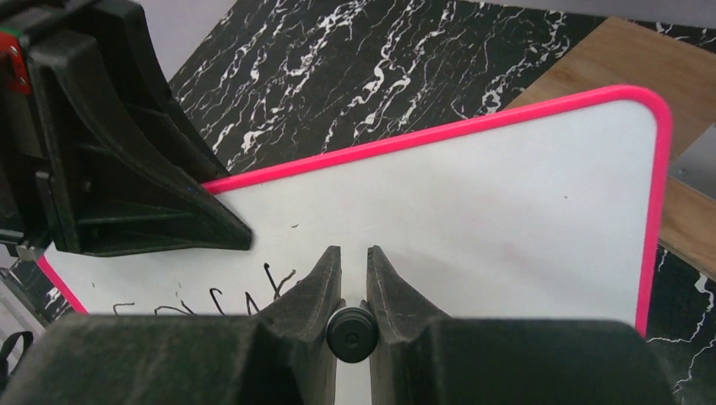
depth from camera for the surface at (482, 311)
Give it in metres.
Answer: The range from the camera to the surface at (482, 311) is 0.215 metres.
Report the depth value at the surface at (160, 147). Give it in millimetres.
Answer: The camera sees the surface at (160, 147) at a depth of 177 millimetres.
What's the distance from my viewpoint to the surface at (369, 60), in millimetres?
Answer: The camera is separated from the surface at (369, 60) by 560 millimetres.
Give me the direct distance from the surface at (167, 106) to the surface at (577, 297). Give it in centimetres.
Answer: Between the surface at (167, 106) and the surface at (577, 297), the distance is 24.0 centimetres.
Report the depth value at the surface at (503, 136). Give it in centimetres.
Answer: The camera sees the surface at (503, 136) at a depth of 17.3 centimetres.
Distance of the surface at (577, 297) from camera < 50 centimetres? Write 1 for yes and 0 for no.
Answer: 1
